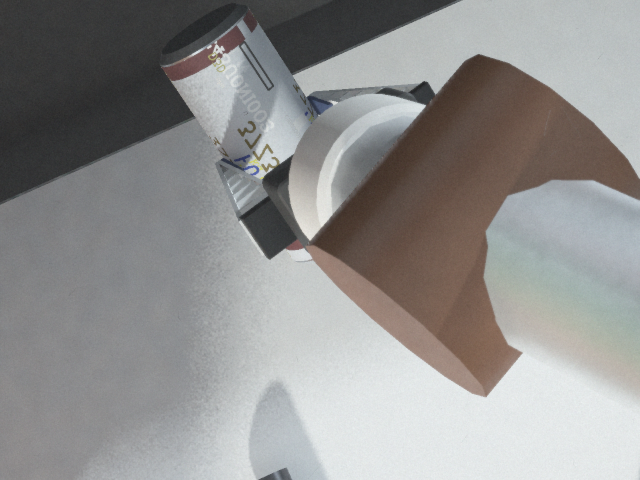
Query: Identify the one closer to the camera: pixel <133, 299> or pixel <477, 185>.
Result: pixel <477, 185>
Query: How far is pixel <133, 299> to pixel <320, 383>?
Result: 12.3 centimetres
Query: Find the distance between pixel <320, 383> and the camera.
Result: 95.3 centimetres
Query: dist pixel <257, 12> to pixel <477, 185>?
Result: 45.2 centimetres
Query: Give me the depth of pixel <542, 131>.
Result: 54.8 centimetres
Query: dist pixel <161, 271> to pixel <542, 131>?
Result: 45.4 centimetres
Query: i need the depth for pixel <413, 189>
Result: 55.1 centimetres
